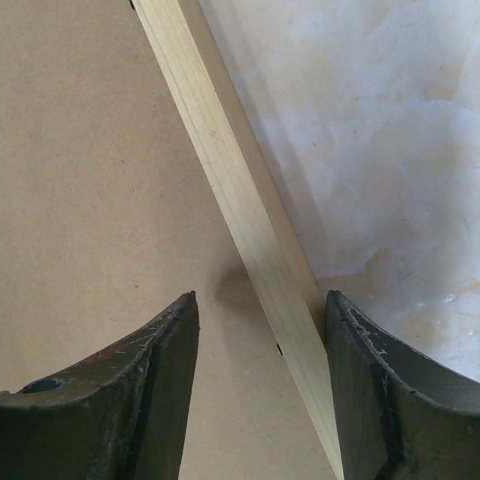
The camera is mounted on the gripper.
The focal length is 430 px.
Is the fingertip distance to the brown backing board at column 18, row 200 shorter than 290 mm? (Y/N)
Y
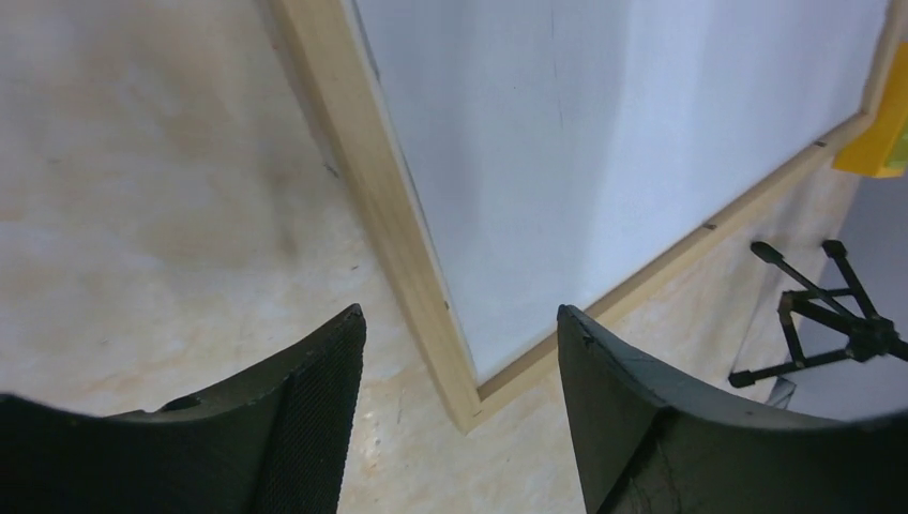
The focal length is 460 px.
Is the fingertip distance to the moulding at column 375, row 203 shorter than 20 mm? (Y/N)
N
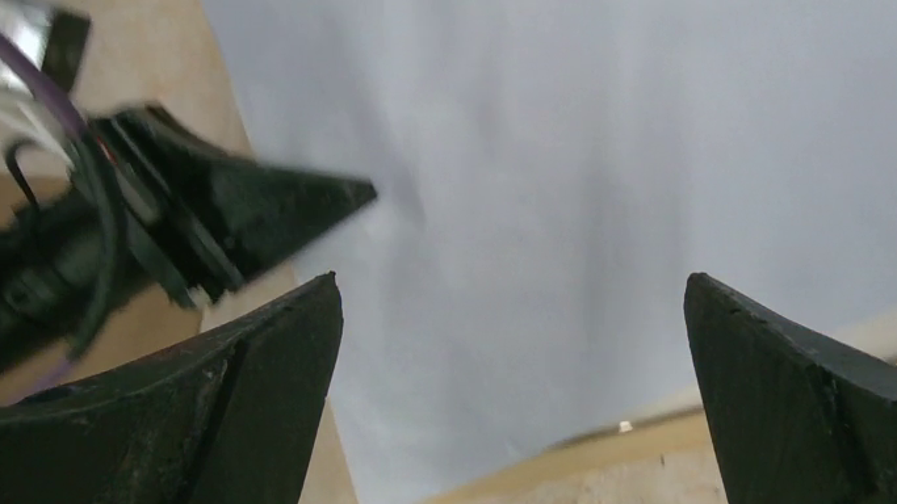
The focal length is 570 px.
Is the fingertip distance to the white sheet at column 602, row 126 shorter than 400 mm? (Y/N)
Y
